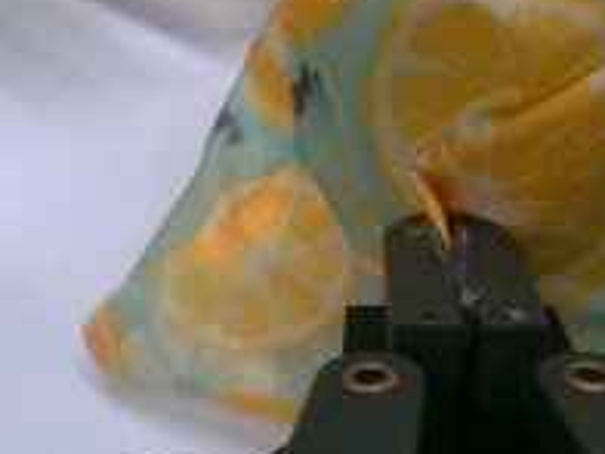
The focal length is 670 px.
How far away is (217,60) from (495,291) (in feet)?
0.700

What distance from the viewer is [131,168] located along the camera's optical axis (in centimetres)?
23.6

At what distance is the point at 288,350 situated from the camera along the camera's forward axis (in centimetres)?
14.4

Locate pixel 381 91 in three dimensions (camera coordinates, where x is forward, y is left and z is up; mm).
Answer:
(108, -13, 22)

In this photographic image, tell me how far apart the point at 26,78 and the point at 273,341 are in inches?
7.53

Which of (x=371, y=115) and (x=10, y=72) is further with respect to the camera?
(x=10, y=72)

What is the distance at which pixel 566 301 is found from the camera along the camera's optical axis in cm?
10.2

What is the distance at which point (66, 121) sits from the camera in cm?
26.1

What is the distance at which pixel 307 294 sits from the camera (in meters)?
0.144

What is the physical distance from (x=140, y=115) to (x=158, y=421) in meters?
0.128

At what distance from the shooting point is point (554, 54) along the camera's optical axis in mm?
88

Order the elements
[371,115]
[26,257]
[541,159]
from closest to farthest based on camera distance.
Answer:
[541,159] < [371,115] < [26,257]

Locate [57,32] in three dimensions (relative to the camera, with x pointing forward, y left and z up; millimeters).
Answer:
(310, 104, 84)

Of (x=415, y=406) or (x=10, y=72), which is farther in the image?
(x=10, y=72)

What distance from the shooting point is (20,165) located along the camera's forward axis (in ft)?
0.809

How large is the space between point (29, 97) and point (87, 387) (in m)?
0.145

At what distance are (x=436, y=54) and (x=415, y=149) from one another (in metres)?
0.016

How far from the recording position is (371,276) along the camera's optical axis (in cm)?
13.3

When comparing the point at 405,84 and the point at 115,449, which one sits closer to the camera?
the point at 405,84

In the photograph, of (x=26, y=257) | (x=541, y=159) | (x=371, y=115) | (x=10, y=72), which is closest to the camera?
(x=541, y=159)

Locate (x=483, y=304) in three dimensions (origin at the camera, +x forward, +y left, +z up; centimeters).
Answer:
(8.0, -2.2, -0.9)

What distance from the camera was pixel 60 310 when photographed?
0.642 feet

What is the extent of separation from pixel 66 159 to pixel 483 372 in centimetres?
20.0
